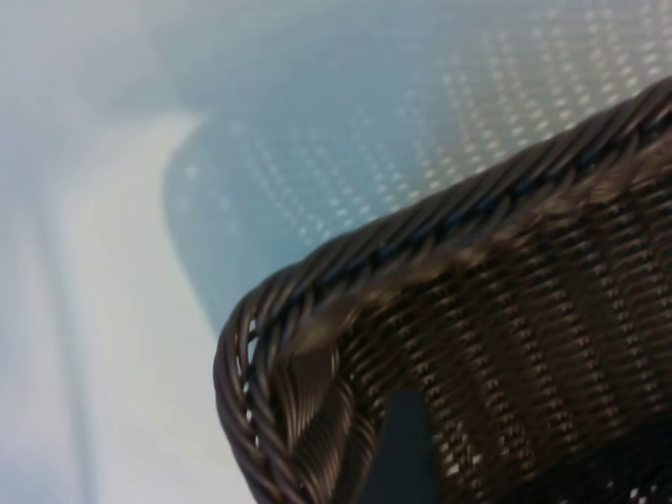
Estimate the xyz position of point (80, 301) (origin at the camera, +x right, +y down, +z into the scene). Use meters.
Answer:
(-0.136, 0.033, 0.283)

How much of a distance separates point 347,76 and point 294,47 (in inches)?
1.08

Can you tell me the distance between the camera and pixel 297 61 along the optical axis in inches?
9.94

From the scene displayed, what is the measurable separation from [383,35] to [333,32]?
23 millimetres

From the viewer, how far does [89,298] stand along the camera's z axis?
283mm

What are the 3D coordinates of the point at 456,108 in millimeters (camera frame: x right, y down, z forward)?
(53, -60, 253)

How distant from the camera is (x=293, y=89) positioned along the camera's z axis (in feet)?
0.834

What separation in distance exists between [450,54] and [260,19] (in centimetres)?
8.9

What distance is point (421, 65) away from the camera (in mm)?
251

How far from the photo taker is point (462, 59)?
0.249 m

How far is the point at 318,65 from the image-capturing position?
252 mm

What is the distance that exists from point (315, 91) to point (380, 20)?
44 mm

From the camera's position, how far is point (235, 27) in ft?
0.827

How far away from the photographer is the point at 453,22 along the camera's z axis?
0.248 metres

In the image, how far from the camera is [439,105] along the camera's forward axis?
0.253 meters

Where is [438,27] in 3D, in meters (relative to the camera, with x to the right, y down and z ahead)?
(0.044, -0.096, 0.248)

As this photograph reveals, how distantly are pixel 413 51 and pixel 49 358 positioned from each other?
0.243 meters
